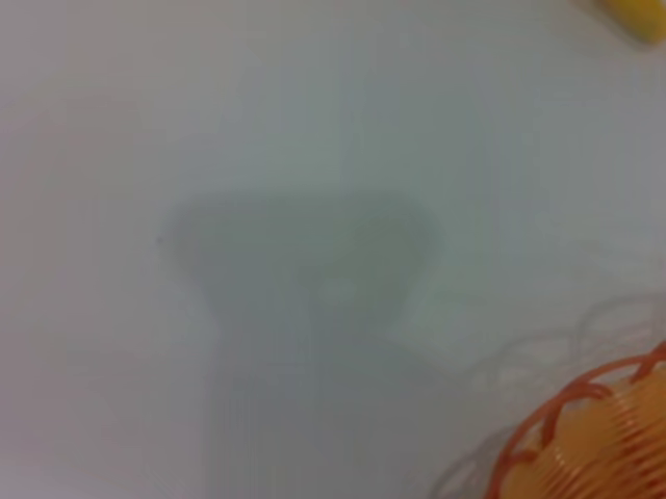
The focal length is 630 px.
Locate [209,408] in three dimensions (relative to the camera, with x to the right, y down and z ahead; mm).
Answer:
(-45, 60, 244)

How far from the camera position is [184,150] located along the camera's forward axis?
296 mm

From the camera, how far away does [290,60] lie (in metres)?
0.314

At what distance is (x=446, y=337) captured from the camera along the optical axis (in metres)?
0.249

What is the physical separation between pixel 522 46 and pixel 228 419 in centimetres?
22.0

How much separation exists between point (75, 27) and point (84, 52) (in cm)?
1.9

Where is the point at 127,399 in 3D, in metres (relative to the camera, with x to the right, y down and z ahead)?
(-0.077, 0.057, 0.248)

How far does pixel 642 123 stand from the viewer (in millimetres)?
284

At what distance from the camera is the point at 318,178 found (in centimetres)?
28.4

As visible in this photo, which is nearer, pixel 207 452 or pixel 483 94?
pixel 207 452

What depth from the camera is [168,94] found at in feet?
1.019

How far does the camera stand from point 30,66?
0.324m

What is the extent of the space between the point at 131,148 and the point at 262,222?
0.076 m

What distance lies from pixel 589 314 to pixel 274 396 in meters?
0.126

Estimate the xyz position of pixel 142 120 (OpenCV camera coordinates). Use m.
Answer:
(-0.088, -0.064, 0.305)

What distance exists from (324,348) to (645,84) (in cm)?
19.1

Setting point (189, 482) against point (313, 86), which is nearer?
point (189, 482)

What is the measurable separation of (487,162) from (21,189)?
0.211m

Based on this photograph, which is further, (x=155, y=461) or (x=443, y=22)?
(x=443, y=22)

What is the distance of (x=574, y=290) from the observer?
25.3cm

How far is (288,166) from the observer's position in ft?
0.945
